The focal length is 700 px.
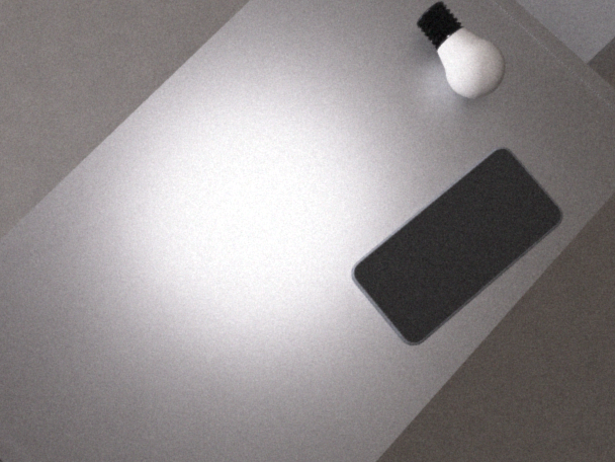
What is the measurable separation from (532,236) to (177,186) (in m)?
0.260

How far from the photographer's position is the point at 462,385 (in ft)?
5.773

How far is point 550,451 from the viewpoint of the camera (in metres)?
1.739

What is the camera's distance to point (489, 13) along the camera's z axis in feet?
1.766

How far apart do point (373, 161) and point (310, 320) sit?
0.413ft

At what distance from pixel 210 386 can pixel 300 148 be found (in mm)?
183

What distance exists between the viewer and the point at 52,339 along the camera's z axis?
19.50 inches

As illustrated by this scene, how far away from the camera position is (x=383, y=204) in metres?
0.514

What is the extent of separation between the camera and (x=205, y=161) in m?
0.517

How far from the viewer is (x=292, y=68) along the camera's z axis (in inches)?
20.81

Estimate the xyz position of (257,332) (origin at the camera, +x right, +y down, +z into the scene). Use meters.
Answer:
(-0.035, 0.072, 0.498)

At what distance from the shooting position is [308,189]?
1.689 feet

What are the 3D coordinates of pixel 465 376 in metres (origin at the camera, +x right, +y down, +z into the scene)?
(0.401, 0.368, 1.763)

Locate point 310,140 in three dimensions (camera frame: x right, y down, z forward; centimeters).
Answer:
(0.2, -6.7, 52.0)

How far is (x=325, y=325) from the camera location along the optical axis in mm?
500
